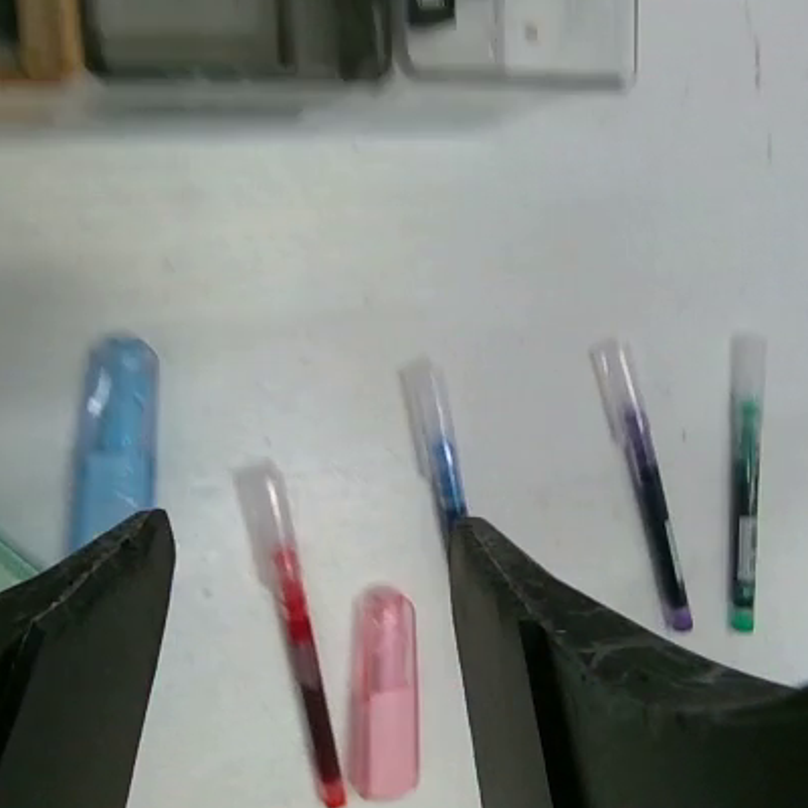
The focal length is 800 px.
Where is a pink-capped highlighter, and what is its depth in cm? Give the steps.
Location: (384, 691)
Edge pixels: (385, 588), (385, 798)
Size in pixels = 798 − 588 = 210 px
Actual size ≈ 8.5 cm
Depth = focal length × actual size ÷ size in pixels = 800 × 8.5 ÷ 210 = 32.4 cm
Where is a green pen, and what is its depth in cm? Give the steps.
Location: (748, 348)
Edge pixels: (746, 631), (748, 334)
Size in pixels = √((748 − 746)² + (631 − 334)²) = 297 px
Actual size ≈ 14.3 cm
Depth = focal length × actual size ÷ size in pixels = 800 × 14.3 ÷ 297 = 38.5 cm
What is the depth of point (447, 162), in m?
0.289
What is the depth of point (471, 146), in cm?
29.1
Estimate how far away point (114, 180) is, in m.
0.250
